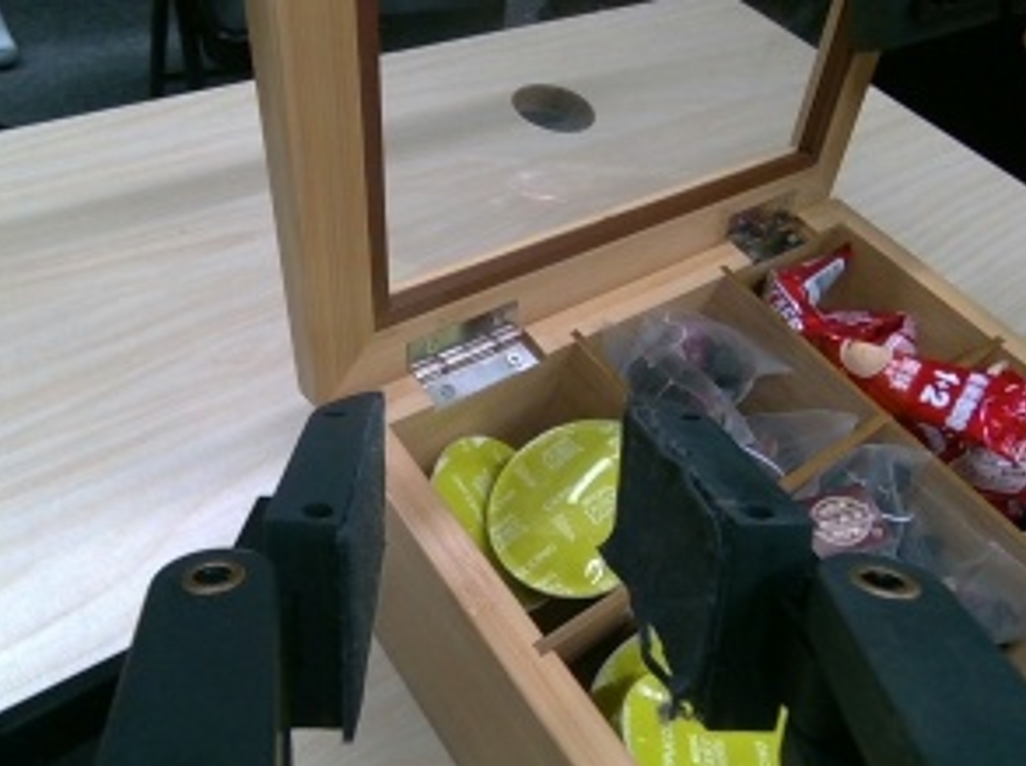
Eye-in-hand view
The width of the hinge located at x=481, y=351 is 2 centimeters.
